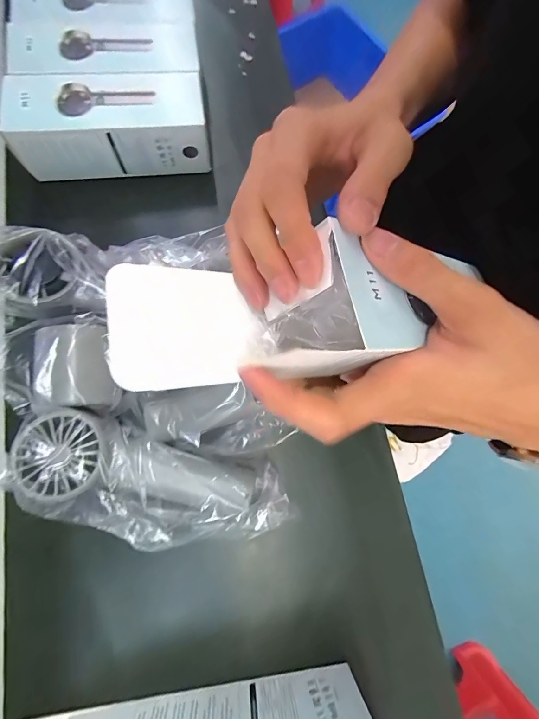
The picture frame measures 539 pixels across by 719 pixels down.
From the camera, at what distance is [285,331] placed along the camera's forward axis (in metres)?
0.144

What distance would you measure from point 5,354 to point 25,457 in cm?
6.8

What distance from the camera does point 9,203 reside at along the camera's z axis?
0.314 meters

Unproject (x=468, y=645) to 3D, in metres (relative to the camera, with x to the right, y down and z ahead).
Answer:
(0.517, 0.731, 0.951)

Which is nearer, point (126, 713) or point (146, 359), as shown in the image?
point (146, 359)

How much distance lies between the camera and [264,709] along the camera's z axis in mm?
235

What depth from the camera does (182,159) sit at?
303mm

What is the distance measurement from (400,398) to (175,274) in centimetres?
11.5

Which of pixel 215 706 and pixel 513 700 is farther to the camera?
pixel 513 700

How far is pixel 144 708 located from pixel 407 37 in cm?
54.0

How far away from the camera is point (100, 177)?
31.3 centimetres

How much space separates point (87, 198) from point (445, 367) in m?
0.362

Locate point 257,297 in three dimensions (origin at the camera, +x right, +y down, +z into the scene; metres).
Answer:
(-0.006, -0.031, 0.162)

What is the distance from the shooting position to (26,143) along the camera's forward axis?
0.866ft

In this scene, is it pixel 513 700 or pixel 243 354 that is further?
pixel 513 700

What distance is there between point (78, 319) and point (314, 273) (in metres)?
0.180

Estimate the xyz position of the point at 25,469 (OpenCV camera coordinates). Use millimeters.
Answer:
(-150, 66, 214)

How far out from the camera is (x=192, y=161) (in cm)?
30.7

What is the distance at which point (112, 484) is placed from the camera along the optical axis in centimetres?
21.7

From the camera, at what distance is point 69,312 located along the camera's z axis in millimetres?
255

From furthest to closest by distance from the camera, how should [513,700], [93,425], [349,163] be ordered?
[513,700], [93,425], [349,163]

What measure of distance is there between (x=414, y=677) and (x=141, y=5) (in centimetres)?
61.7

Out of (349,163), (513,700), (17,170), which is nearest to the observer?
(349,163)
